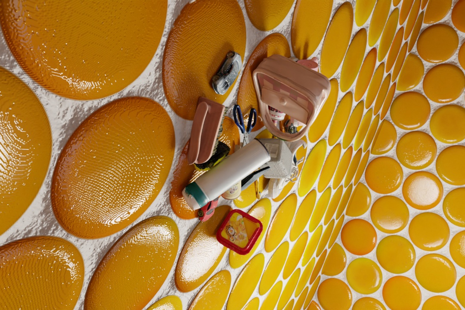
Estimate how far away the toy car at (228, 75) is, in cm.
88.1
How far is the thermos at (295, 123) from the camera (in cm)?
119.4
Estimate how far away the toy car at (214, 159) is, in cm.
93.4
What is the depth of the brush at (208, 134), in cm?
85.6
